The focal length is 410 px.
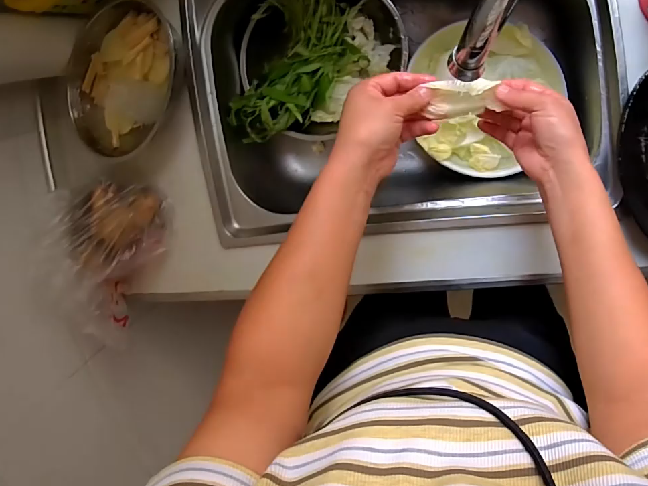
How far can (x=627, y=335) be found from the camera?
0.256 metres

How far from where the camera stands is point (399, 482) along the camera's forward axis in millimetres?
197

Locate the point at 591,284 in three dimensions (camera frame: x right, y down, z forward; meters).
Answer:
(0.220, 0.031, 0.286)

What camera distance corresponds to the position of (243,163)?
627 mm

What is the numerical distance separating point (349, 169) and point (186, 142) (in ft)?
1.122

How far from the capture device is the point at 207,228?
0.625 m

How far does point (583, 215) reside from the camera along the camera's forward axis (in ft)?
0.958

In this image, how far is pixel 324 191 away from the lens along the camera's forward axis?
1.179ft

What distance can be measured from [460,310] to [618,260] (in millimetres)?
497

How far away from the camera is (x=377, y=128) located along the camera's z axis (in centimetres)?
34.9

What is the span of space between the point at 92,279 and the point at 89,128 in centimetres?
24.8

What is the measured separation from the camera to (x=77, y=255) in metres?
0.530

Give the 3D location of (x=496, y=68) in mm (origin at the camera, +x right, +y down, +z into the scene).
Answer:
(229, -248, 495)

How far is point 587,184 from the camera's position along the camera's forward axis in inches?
11.42

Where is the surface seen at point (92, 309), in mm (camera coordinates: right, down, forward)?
(-352, 89, 540)
